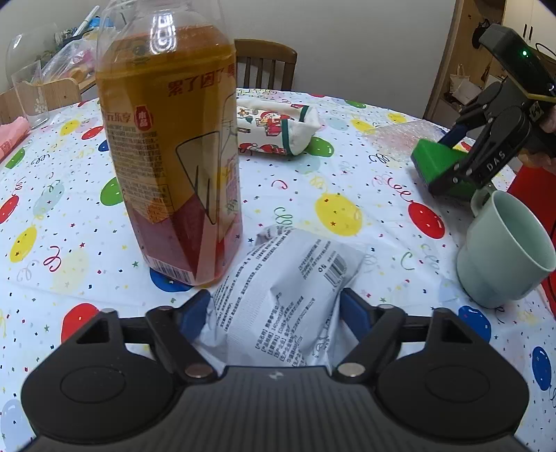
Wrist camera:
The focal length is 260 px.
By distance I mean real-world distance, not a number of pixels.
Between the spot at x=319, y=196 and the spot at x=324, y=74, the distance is 97.5 cm.
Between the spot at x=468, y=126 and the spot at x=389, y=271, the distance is 21.0 cm.
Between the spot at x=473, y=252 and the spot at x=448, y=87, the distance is 307.2 cm.
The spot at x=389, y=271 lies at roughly 18.8 cm from the camera.
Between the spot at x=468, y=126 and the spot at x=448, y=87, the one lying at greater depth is the spot at x=448, y=87.
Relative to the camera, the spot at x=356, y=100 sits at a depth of 104.4 cm.
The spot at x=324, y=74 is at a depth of 95.5 cm.
